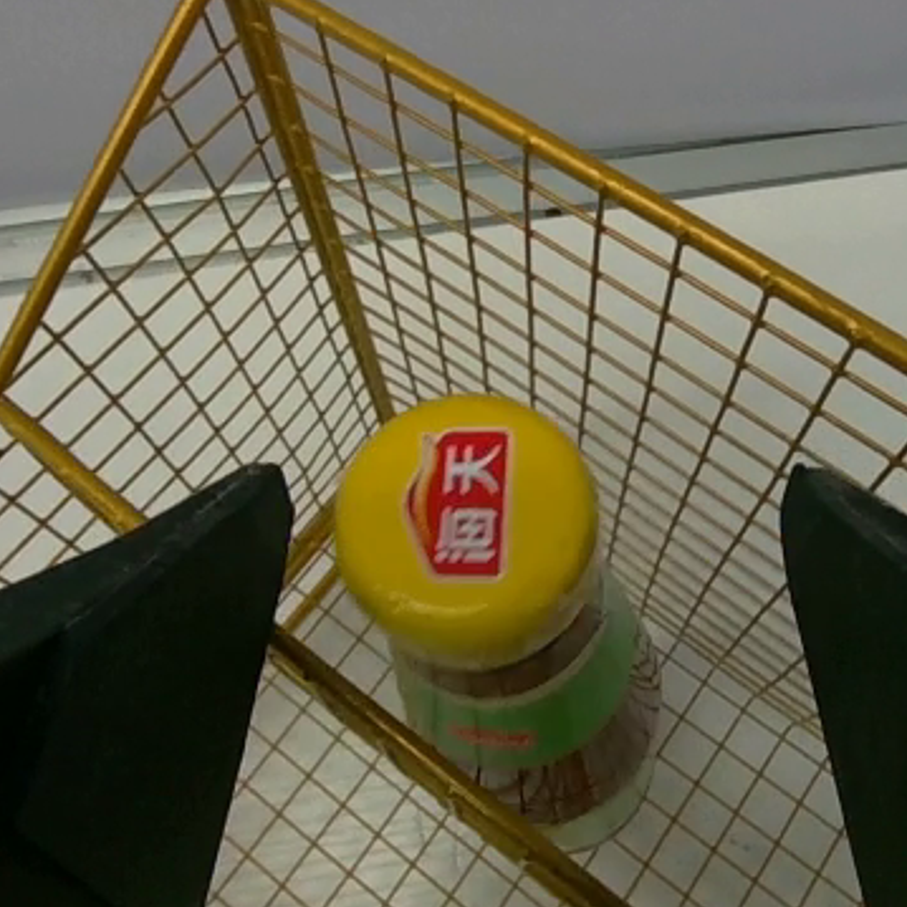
the yellow cap distance (gripper tips) (inches) = 1.0
